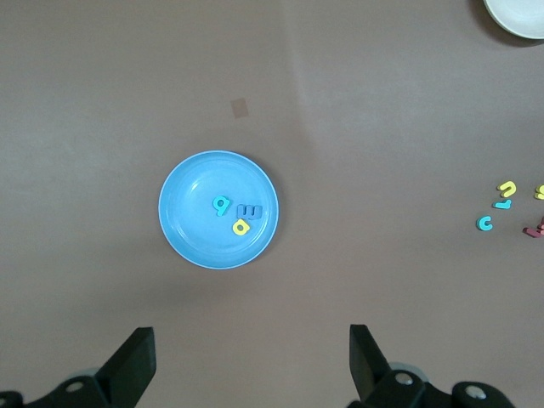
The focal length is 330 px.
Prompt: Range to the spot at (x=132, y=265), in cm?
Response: About 58 cm.

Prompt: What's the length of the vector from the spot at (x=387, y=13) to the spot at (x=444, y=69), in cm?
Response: ~13 cm

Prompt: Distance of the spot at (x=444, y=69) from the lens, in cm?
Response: The spot at (x=444, y=69) sits about 54 cm away.

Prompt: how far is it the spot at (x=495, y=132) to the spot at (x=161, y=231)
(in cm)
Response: About 59 cm apart.

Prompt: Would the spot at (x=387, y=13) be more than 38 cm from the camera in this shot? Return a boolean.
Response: True

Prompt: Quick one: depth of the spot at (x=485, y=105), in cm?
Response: Estimated at 54 cm.

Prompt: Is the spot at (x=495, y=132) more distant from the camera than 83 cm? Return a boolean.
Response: False

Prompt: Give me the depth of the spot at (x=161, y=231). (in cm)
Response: Approximately 57 cm.

